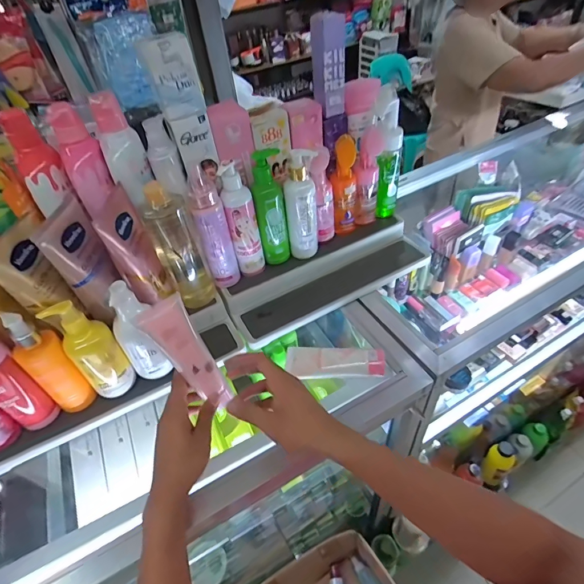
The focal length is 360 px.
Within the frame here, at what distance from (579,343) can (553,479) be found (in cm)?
55.7

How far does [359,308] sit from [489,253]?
1.893ft

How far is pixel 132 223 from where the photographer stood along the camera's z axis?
0.488 metres

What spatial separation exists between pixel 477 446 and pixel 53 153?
1.469 meters

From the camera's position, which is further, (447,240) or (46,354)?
(447,240)

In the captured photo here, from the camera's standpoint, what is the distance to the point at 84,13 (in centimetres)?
60.5

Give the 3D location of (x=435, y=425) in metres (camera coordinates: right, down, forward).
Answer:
(0.408, 0.379, 1.036)

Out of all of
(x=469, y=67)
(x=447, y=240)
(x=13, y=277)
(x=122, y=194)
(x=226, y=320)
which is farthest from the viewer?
(x=469, y=67)

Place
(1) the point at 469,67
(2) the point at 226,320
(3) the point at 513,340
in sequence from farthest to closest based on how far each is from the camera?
1. (1) the point at 469,67
2. (3) the point at 513,340
3. (2) the point at 226,320

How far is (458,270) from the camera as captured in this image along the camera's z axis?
0.935 m

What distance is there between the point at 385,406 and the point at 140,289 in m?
0.393

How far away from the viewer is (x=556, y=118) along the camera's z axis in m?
1.703

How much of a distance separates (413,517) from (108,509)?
17.89 inches

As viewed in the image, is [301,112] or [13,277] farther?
[301,112]

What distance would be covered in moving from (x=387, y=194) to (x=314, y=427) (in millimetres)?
457

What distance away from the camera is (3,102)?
2.210ft

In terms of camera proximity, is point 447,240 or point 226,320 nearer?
point 226,320

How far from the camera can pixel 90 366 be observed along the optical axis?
47.0 cm

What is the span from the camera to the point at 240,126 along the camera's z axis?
1.708ft

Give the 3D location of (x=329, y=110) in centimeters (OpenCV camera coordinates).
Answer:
(6.0, -29.1, 58.4)

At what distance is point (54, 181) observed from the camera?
46.5 cm

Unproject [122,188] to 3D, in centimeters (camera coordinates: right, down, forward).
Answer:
(-22.3, -13.6, 47.9)

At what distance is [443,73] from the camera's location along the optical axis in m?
1.280
